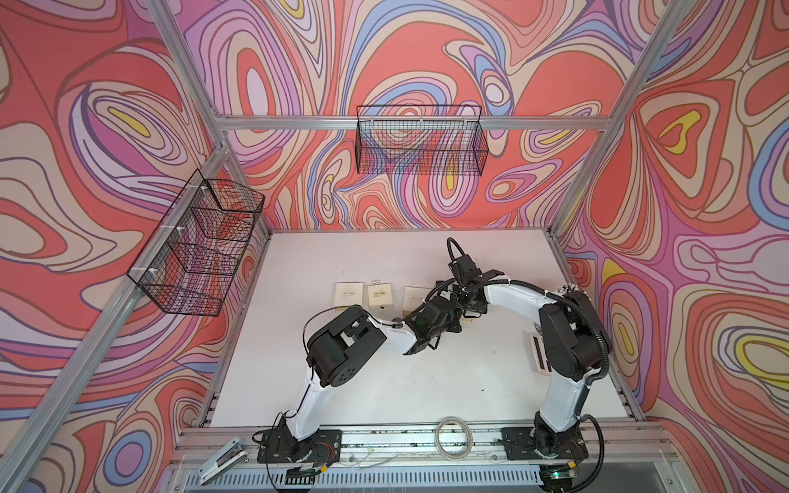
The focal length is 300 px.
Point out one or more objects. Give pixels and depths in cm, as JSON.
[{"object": "coiled clear cable", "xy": [470, 436], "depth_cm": 74.1}]
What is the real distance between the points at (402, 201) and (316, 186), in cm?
32.6
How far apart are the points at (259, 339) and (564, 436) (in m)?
0.840
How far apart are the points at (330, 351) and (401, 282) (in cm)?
52.7
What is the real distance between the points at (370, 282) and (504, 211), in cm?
60.6
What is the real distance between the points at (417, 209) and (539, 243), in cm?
50.6
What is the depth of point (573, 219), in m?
1.136
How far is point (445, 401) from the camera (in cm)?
82.0
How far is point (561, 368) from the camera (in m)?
0.526
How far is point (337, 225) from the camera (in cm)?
124.1
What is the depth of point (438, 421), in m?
0.782
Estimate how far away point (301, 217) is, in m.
1.205
